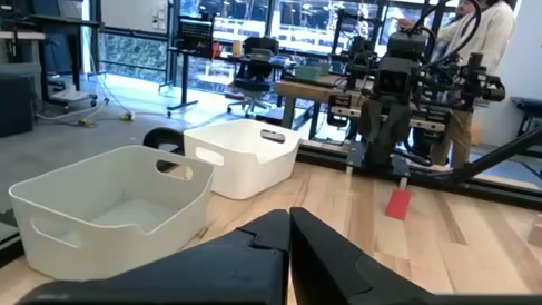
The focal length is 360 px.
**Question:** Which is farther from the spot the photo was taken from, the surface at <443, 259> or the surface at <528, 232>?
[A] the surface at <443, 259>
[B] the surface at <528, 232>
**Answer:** [B] the surface at <528, 232>

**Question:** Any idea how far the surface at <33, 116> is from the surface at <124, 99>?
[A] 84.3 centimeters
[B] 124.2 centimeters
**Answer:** [B] 124.2 centimeters

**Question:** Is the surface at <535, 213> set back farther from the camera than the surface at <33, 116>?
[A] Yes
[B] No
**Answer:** [B] No

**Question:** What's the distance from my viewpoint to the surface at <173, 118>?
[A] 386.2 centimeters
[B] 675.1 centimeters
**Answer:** [A] 386.2 centimeters

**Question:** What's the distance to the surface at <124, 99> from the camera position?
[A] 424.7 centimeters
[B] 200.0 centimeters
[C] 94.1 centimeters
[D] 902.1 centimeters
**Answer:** [A] 424.7 centimeters

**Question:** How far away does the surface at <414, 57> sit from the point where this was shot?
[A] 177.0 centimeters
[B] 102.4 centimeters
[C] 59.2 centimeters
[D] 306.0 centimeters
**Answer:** [C] 59.2 centimeters

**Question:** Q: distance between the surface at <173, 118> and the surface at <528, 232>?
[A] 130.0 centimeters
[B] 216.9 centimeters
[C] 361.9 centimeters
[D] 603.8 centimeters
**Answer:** [C] 361.9 centimeters

